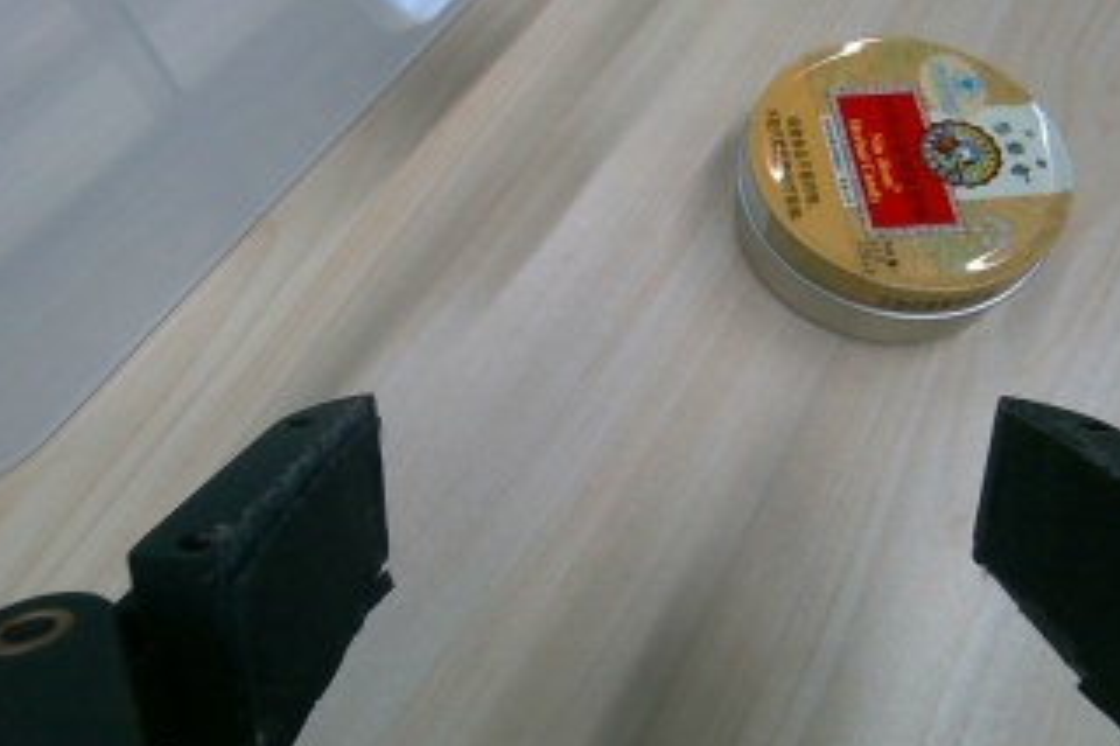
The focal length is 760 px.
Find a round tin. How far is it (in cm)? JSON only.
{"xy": [908, 180], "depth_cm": 16.1}
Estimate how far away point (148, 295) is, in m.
0.174
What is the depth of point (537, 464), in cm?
16.0
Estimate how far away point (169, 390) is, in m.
0.165
